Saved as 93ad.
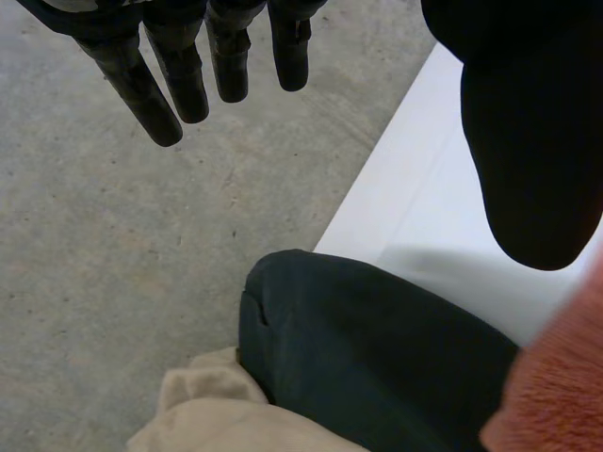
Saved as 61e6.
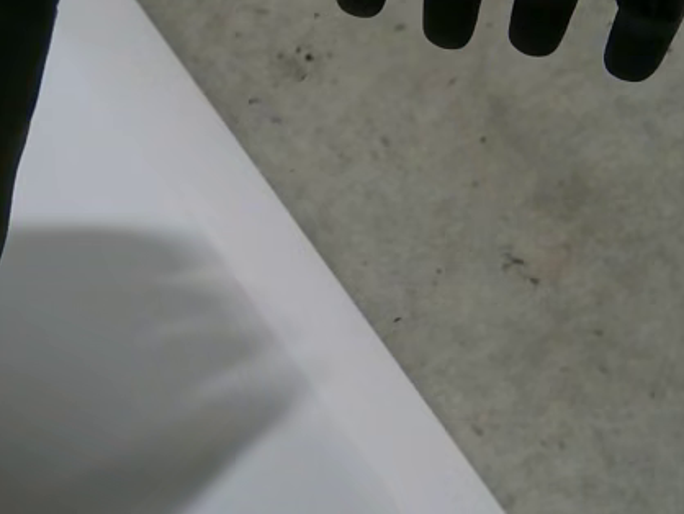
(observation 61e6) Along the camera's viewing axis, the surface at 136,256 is 33cm out.
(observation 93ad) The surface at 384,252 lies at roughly 34cm from the camera.
